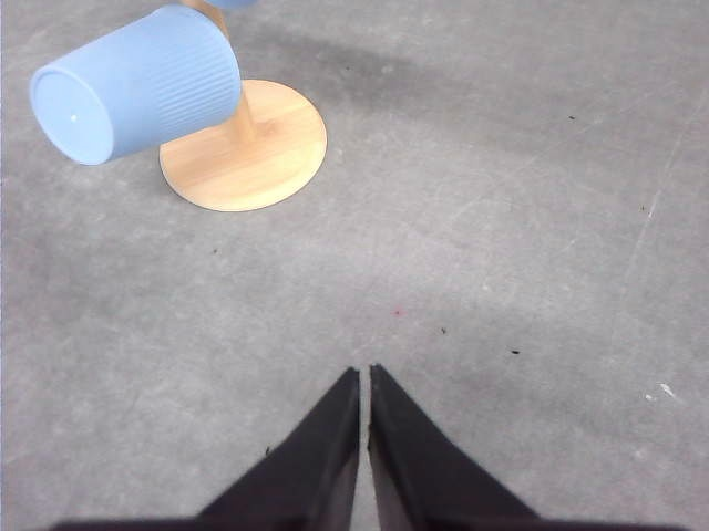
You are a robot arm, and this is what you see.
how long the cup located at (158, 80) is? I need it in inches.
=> Approximately 4.8 in
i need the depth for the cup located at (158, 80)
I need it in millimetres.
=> Approximately 291 mm
